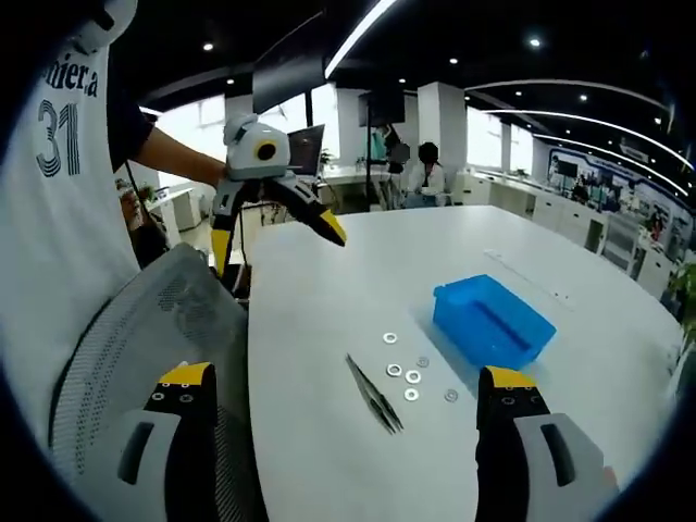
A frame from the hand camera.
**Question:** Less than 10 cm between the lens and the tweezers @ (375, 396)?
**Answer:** no

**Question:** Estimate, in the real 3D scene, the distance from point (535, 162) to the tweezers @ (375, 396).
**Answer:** 6462 mm

